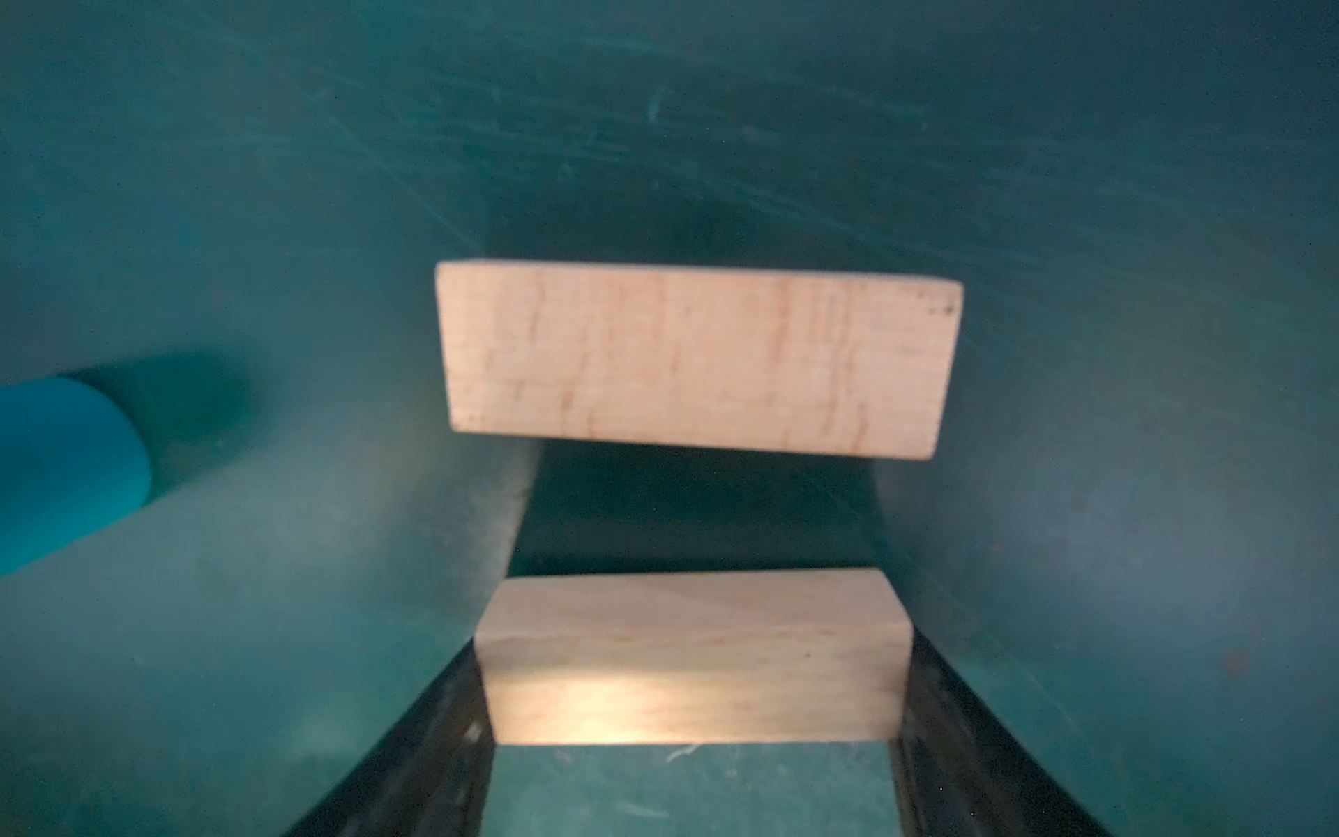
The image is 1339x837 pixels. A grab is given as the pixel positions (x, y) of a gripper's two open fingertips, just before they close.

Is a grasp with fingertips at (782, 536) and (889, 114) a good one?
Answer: Yes

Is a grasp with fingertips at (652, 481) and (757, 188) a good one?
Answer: Yes

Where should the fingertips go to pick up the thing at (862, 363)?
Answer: [[685, 480], [693, 188]]

